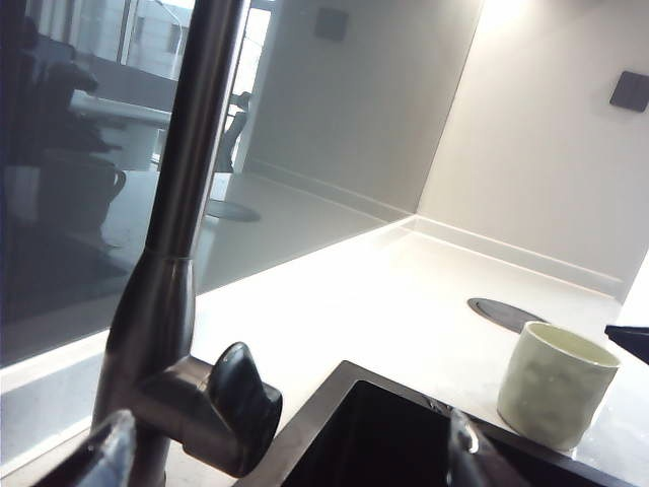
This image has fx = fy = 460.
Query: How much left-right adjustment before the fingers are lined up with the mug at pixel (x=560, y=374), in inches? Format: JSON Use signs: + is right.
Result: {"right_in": 8}
